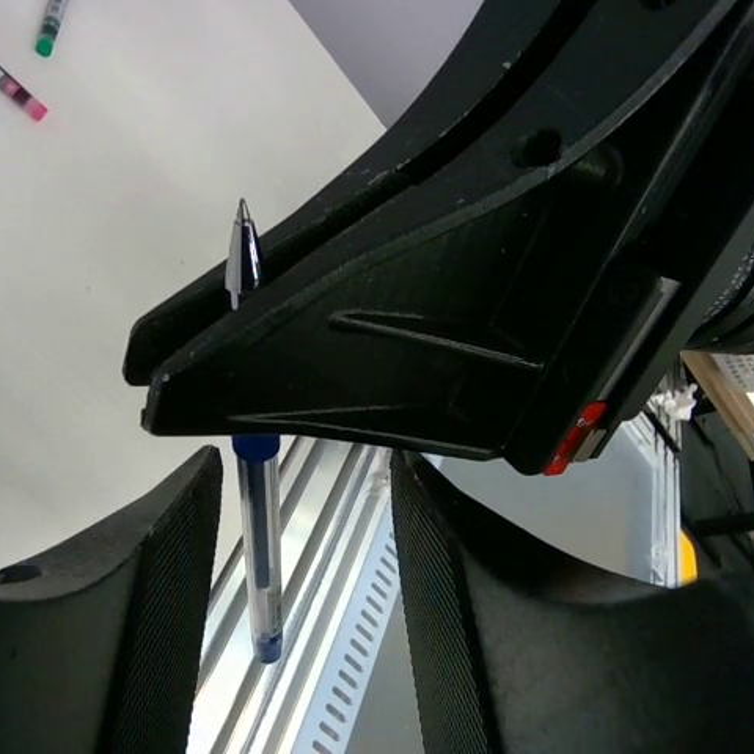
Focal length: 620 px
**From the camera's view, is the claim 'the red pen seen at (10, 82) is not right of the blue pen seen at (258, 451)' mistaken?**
no

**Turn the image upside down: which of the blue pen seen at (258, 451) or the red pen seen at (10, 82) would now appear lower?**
the red pen

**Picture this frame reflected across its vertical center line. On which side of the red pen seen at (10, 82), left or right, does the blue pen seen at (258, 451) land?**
left

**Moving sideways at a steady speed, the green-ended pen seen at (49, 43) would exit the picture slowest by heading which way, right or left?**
right

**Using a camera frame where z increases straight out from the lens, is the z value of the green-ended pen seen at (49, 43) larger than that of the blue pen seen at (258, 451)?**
yes

